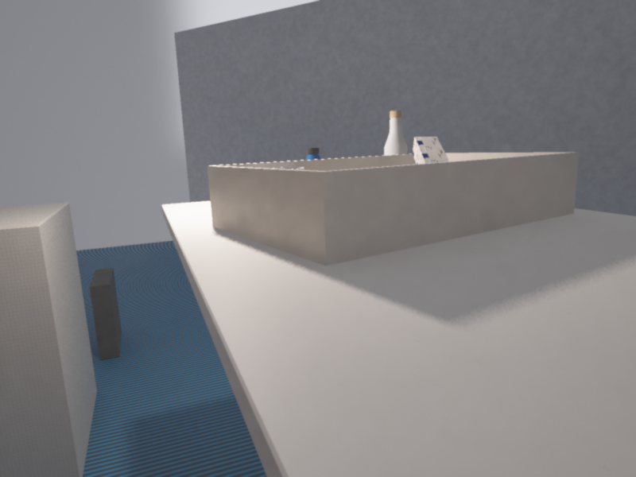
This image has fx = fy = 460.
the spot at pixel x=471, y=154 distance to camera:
1080 millimetres
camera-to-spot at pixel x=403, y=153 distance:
1196 millimetres
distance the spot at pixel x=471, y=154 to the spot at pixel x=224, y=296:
797 millimetres
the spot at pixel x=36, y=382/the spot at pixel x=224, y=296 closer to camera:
The spot at pixel x=224, y=296
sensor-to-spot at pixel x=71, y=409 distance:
1413 millimetres
